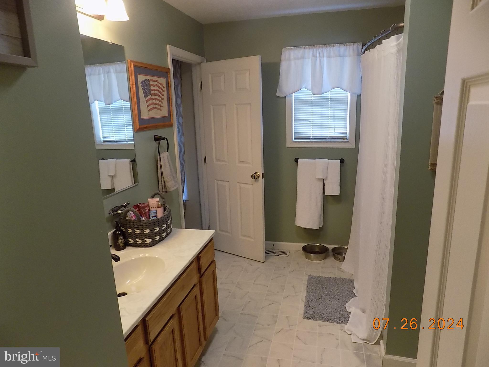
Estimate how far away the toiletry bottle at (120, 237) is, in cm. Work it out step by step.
Edge pixels: (116, 221), (121, 250)
True size ≈ 17.2 cm
Apparent size = sqrt((121 - 116)^2 + (250 - 221)^2) = 29 px
Focal length ≈ 330 px
Distance from the camera = focal length * true size / apparent size = 330 * 17.2 / 29 = 195.7 cm
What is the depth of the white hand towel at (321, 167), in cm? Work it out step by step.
Edge pixels: (322, 159), (322, 178)
True size ≈ 20.1 cm
Apparent size = 178 - 159 = 19 px
Distance from the camera = focal length * true size / apparent size = 330 * 20.1 / 19 = 349.1 cm
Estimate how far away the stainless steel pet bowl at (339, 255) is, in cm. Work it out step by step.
Edge pixels: (331, 250), (347, 250)
True size ≈ 17.1 cm
Apparent size = 347 - 331 = 16 px
Distance from the camera = focal length * true size / apparent size = 330 * 17.1 / 16 = 352.7 cm
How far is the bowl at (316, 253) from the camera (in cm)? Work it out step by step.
Edge pixels: (301, 250), (329, 250)
True size ≈ 29.1 cm
Apparent size = 329 - 301 = 28 px
Distance from the camera = focal length * true size / apparent size = 330 * 29.1 / 28 = 343.0 cm
